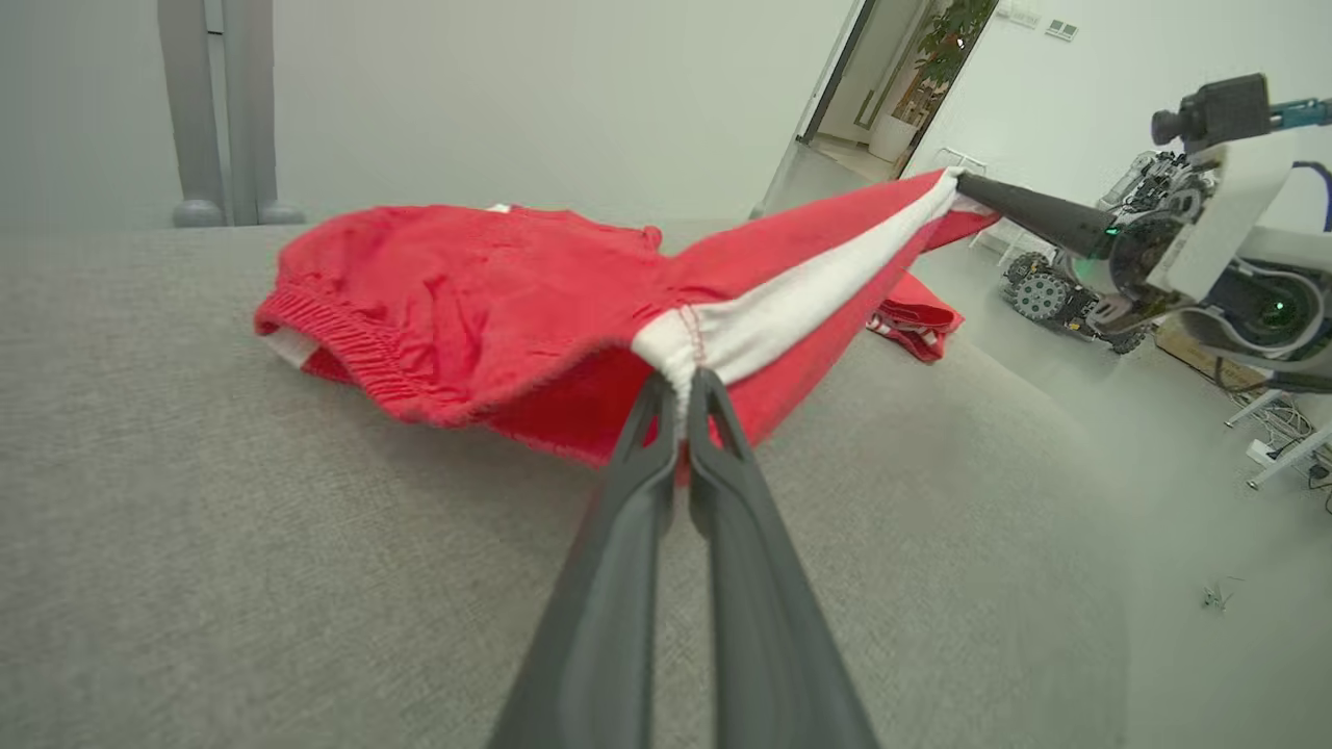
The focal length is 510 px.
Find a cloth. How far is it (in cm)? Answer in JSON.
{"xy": [913, 318], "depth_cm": 42.6}
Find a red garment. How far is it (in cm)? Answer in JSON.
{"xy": [502, 318], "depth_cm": 19.6}
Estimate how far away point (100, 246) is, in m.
0.22
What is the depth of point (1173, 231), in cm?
23.3
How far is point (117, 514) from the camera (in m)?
0.13
